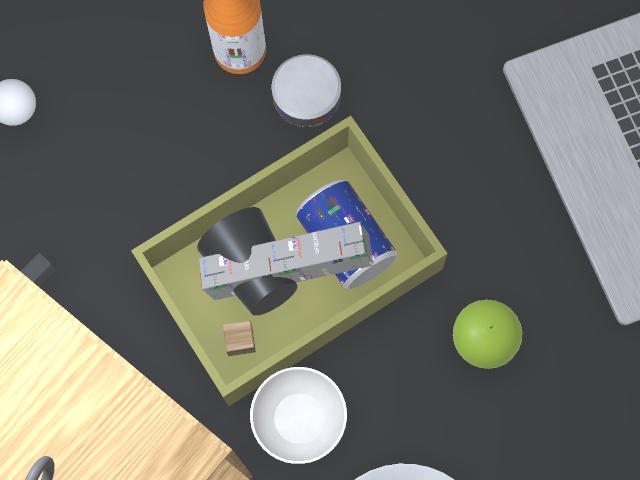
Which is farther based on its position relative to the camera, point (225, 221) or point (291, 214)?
point (291, 214)

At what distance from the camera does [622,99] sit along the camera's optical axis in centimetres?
153.0

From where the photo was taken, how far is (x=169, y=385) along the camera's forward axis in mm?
1455

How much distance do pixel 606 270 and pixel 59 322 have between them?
65.6 cm

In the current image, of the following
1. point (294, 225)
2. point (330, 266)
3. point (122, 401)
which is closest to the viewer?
point (122, 401)

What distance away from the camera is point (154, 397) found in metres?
1.158

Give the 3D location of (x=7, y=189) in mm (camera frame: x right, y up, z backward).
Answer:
(-382, 62, -1522)

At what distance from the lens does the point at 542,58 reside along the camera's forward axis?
5.073ft

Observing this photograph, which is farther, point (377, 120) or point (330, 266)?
point (377, 120)

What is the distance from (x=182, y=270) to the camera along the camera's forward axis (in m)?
1.489

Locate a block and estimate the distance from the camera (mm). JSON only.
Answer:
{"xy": [239, 338], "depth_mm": 1433}

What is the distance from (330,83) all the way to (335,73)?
1.5 centimetres

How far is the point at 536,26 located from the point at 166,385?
25.23 inches

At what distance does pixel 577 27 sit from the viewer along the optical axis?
1.570m

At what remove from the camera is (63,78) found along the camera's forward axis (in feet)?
5.119

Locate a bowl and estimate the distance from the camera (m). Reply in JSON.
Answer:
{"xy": [298, 415], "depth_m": 1.440}

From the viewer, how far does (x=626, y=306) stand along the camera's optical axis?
4.794 feet

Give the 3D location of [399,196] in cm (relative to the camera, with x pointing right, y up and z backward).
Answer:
(9.2, 5.0, -143.5)

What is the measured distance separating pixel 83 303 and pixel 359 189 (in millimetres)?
358
